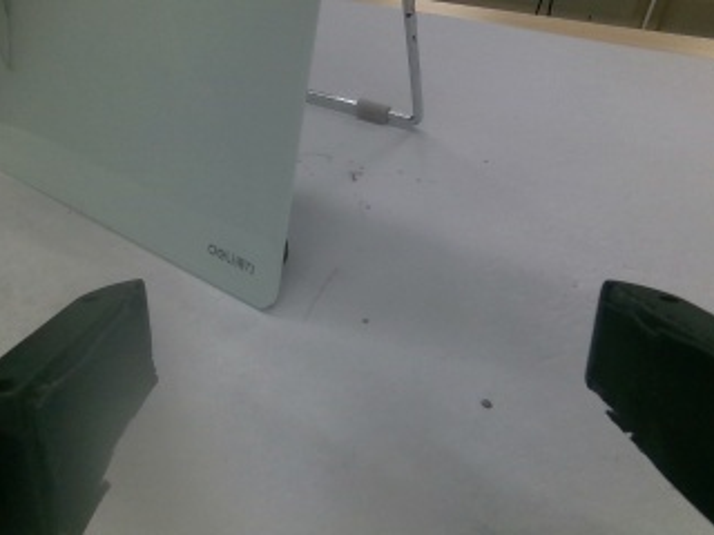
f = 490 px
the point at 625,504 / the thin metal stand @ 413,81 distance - 19.5 cm
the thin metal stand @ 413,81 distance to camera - 24.1 cm
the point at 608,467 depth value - 13.1 cm
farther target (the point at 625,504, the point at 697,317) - The point at 625,504
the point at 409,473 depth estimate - 12.8 cm
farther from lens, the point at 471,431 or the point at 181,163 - The point at 181,163
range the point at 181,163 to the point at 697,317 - 15.4 cm
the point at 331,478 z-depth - 12.7 cm
